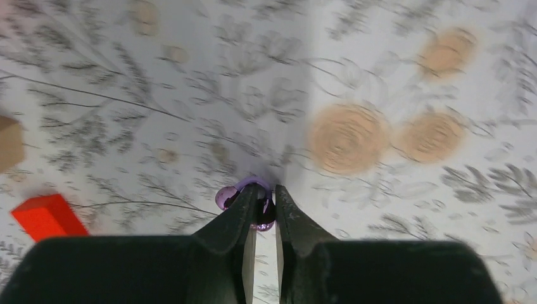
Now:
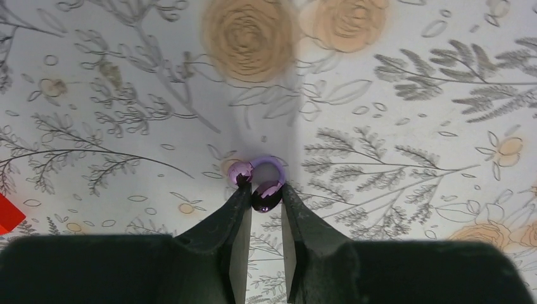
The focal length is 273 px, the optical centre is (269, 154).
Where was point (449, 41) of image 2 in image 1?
[506, 164]
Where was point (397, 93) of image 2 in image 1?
[455, 195]
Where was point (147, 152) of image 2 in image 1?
hidden
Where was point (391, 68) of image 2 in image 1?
[454, 177]
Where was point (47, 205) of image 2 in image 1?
hidden
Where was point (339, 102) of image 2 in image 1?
[406, 197]
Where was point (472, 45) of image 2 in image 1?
[524, 170]
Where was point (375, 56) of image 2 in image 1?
[443, 167]
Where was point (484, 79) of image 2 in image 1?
[529, 194]
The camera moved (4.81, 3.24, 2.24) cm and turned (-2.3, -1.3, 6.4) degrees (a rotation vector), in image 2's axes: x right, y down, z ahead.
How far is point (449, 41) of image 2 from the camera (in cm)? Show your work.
Same point in image 1: (506, 164)
Lens distortion: small
With the camera's turn undone = (506, 164) rotated by (2.3, 1.3, -6.4) degrees = (516, 126)
Disparity in y = 126 − 41 = 85 px
Pixels from centre = 126 − 154 = -28 px
Depth = (focal length × move down − pixels from centre × move ahead) / disparity = (273 × 3.24 − (-28) × 2.24) / 85 = (884.52 − (-62.72)) / 85 = 947.24 / 85 = 11.1 cm
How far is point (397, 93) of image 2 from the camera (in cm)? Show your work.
Same point in image 1: (455, 195)
Lens distortion: small
With the camera's turn undone = (455, 195) rotated by (2.3, 1.3, -6.4) degrees = (466, 163)
Disparity in y = 163 − 93 = 70 px
Pixels from centre = 163 − 154 = 9 px
Depth = (focal length × move down − pixels from centre × move ahead) / disparity = (273 × 3.24 − 9 × 2.24) / 70 = (884.52 − 20.16) / 70 = 864.36 / 70 = 12.3 cm
